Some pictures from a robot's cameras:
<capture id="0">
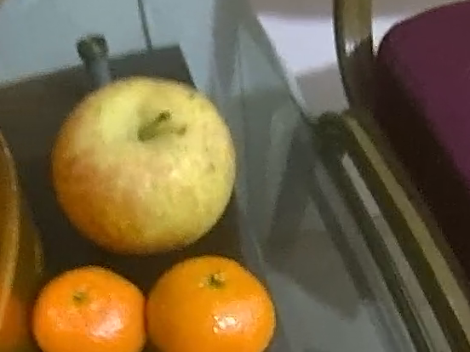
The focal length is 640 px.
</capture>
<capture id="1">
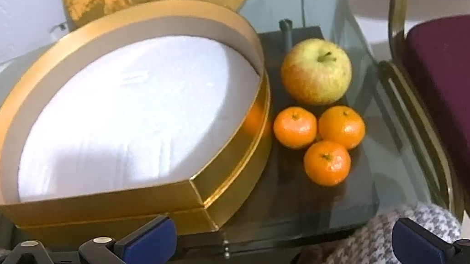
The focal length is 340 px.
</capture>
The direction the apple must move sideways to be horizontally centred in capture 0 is right.
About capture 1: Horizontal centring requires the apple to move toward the left.
